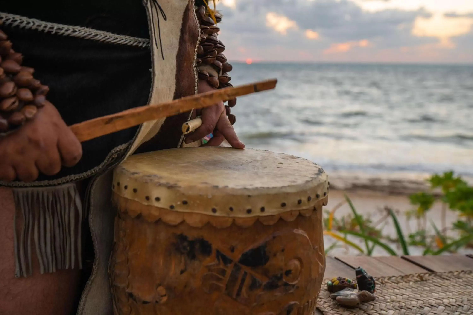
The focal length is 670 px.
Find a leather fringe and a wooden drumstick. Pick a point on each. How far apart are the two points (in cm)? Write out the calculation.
Leather fringe: at (48, 228), depth ≈ 101.9 cm
Wooden drumstick: at (163, 110), depth ≈ 97.5 cm
Offset across the image ≈ 25.2 cm
Depth offset = 101.9 - 97.5 = 4.4 cm
Total distance = sqrt(offset across the image^2 + depth offset^2) = sqrt(25.2^2 + 4.4^2) = 25.6 cm
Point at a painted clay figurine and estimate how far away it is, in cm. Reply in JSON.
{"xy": [352, 297], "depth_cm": 128.8}
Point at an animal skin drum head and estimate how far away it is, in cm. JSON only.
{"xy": [222, 181], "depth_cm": 98.6}
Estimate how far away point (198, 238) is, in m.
0.98
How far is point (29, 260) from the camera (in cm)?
101.2
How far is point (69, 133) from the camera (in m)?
0.93
